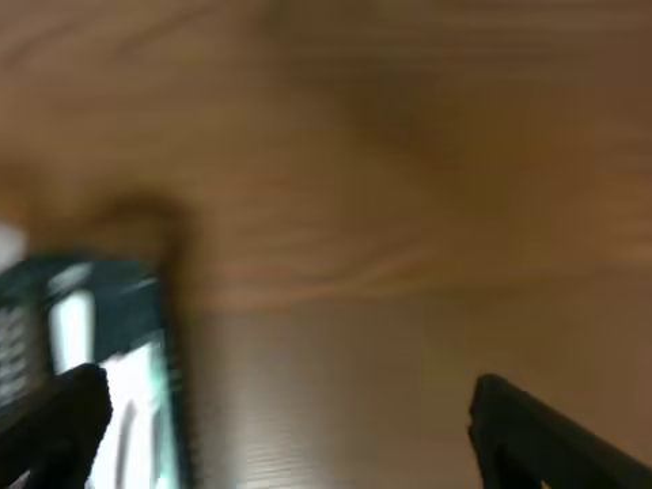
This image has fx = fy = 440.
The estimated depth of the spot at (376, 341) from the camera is 0.379 metres.
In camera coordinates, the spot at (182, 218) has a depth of 0.379 metres.
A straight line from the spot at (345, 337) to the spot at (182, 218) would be 0.175 metres long.
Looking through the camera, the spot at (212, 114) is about 0.392 metres away.
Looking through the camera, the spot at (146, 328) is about 0.357 metres away.
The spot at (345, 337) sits 0.378 metres from the camera.
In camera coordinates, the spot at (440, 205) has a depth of 0.398 metres.
